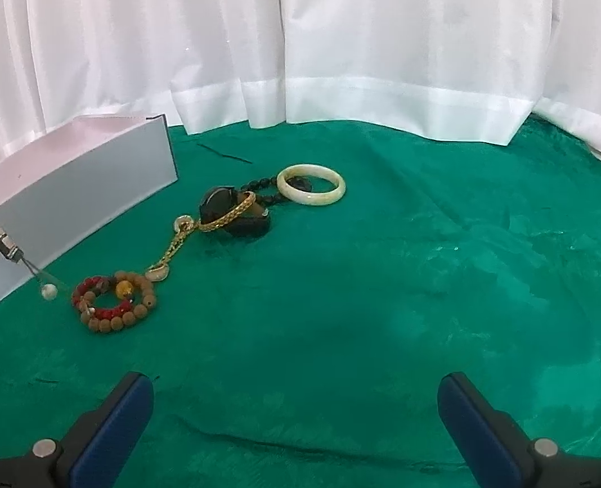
Input: Locate the tape and estimate the distance from the camera (m). Not visible? Then just say 'N/A'.
Output: N/A
